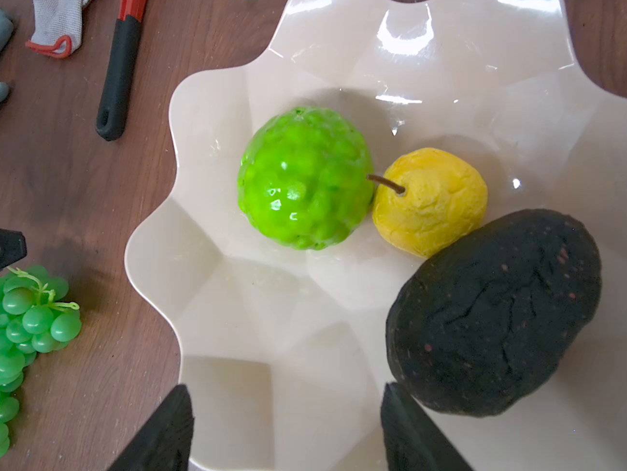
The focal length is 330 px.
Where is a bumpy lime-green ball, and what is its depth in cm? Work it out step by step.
Location: (306, 185)
Endpoints: (275, 242), (341, 115)
Apparent size = √((341 - 275)² + (242 - 115)²) = 143 px
Real size ≈ 6.8 cm
Distance = focal length × real size / apparent size = 330 × 6.8 / 143 = 15.7 cm
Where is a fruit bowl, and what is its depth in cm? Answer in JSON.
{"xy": [268, 360], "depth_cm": 18.6}
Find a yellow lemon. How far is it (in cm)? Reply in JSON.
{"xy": [431, 199], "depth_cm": 14.2}
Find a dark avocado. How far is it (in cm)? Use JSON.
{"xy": [494, 309], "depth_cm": 11.6}
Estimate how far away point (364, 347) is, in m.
0.18
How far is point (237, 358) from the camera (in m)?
0.18
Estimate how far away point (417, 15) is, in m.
0.17
